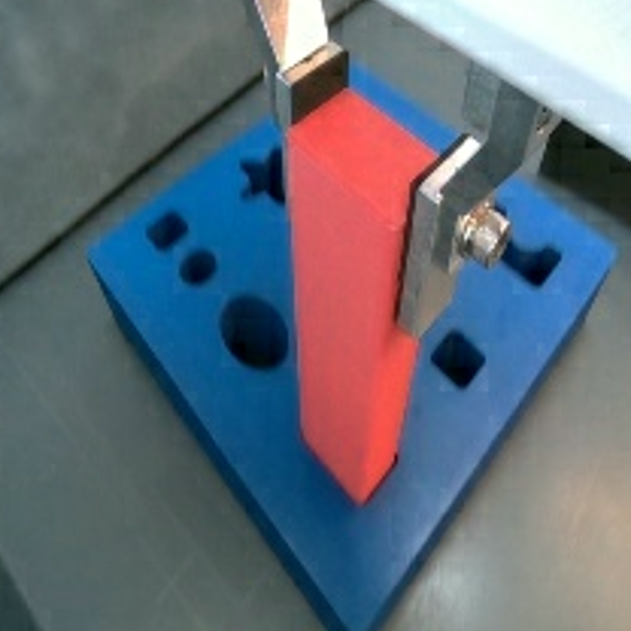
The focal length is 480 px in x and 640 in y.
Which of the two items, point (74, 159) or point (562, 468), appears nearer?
point (562, 468)

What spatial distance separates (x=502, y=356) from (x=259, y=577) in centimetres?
15.3

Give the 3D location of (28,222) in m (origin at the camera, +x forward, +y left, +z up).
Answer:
(0.353, 0.208, 0.050)

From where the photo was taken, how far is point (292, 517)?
20.7 cm

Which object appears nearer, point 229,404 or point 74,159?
point 229,404

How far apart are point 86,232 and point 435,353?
0.275 meters

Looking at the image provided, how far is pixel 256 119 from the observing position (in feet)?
1.424

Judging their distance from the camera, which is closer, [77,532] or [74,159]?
[77,532]

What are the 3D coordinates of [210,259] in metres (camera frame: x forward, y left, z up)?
(0.289, 0.062, 0.025)

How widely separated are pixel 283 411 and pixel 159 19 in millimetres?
303

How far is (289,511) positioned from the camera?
8.22 inches

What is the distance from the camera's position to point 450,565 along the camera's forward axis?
242 millimetres

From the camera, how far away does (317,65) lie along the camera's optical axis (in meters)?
0.136

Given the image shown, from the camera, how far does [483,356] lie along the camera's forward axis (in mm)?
245

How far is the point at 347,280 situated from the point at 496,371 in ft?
0.430

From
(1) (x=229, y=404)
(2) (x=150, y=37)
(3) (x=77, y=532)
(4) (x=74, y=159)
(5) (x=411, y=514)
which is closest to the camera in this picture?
(5) (x=411, y=514)

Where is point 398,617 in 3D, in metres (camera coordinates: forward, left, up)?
(0.230, -0.042, -0.113)

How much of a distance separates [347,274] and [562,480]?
0.194 m

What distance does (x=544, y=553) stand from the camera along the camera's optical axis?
0.242 metres

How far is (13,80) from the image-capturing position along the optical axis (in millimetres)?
350

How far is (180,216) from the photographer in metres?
0.301

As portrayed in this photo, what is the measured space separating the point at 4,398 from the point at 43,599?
4.24 inches

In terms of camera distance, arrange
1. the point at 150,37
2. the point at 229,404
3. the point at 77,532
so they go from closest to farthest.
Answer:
the point at 229,404 → the point at 77,532 → the point at 150,37
